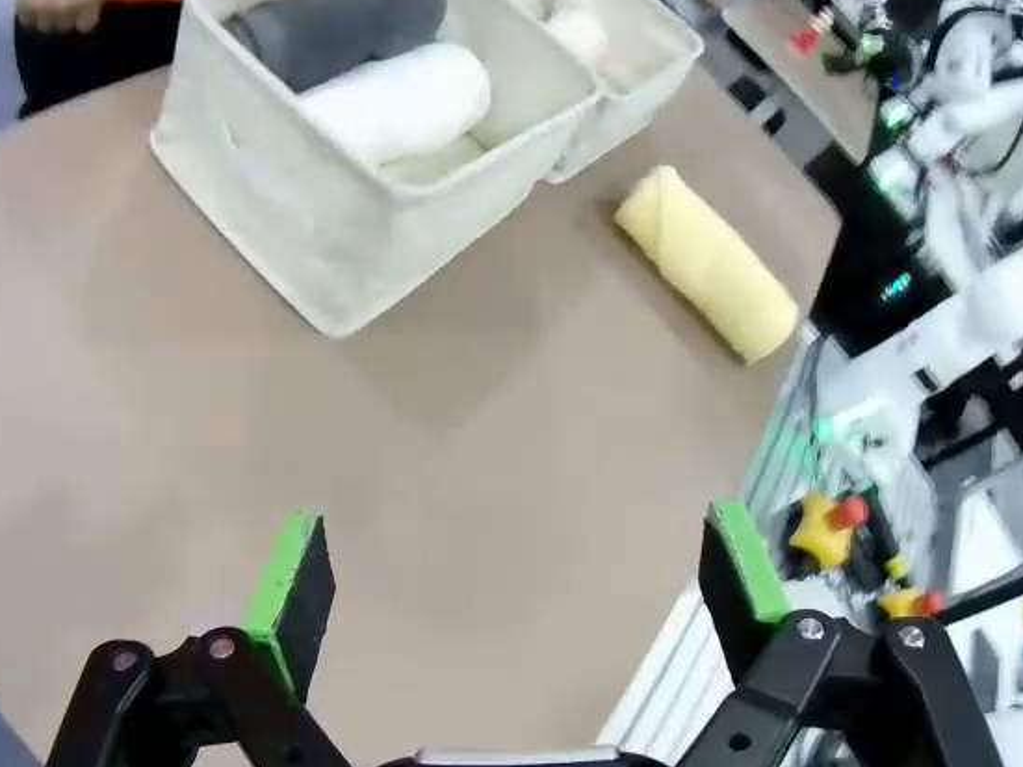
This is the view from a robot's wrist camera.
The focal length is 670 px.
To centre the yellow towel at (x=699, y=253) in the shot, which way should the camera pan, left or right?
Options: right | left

right

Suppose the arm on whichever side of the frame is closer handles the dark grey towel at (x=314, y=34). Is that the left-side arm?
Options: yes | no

yes

